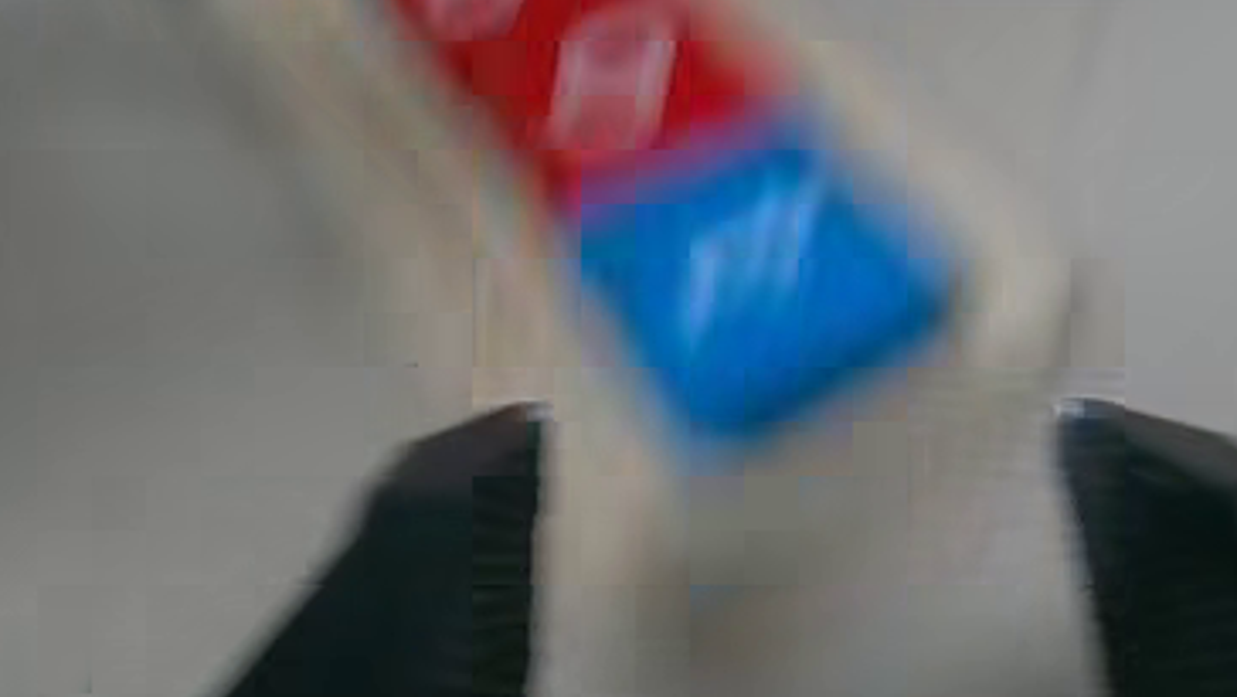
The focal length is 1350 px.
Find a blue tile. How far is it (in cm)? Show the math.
Position in the image: (752, 277)
Edges: (633, 349), (883, 204)
Size in pixels = sqrt((883 - 633)^2 + (349 - 204)^2) = 289 px
Real size: about 3.1 cm
Depth = focal length * real size / size in pixels = 1350 * 3.1 / 289 = 14.5 cm
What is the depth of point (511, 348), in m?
0.15
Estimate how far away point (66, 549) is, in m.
0.15
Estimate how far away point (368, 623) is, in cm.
7.2
